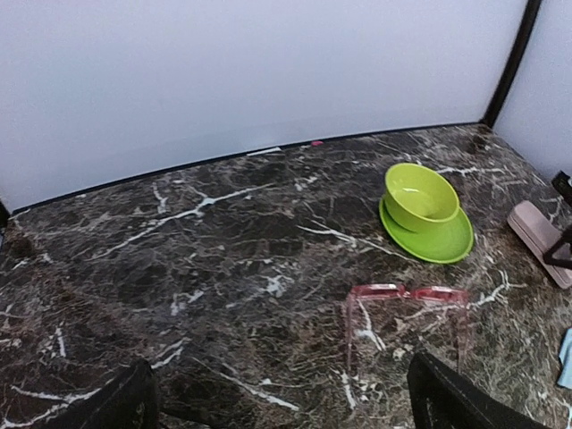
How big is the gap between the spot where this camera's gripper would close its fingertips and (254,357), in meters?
0.217

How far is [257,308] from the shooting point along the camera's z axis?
326mm

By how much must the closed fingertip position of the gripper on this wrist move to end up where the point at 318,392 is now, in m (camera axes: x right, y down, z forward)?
(0.037, 0.120, 0.173)

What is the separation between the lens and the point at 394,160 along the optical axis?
525 millimetres

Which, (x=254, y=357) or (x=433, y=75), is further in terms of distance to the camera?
(x=433, y=75)

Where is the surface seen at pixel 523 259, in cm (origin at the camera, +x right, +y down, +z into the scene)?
(39.6, 7.1, 38.3)

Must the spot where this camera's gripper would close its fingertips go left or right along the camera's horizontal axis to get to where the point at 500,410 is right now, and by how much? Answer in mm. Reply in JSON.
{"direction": "right", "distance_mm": 51}

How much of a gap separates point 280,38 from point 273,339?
405mm

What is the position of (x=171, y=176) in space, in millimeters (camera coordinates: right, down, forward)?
(-170, -62, 465)

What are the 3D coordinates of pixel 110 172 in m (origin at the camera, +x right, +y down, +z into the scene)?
(-0.280, -0.073, 0.457)

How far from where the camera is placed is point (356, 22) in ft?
1.386

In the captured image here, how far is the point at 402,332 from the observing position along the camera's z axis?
310mm

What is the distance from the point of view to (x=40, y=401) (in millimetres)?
219

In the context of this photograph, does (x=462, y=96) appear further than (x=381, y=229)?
Yes

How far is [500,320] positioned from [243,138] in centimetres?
48.8

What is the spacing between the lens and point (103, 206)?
414mm

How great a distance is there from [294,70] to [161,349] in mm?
435

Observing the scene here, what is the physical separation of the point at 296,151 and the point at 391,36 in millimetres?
278

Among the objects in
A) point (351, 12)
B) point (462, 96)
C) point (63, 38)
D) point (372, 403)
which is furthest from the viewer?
point (462, 96)

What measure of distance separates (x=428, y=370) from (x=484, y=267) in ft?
1.264

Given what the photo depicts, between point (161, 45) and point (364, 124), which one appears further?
point (364, 124)

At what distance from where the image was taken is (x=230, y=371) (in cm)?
27.7

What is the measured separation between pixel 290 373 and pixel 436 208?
309 mm

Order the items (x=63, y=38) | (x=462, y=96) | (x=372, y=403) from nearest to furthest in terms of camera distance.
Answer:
(x=372, y=403) < (x=63, y=38) < (x=462, y=96)

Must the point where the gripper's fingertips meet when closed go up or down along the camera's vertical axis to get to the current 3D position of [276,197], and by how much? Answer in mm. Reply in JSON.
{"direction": "up", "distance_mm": 81}

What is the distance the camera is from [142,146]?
451mm

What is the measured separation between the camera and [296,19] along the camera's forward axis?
1.282 feet
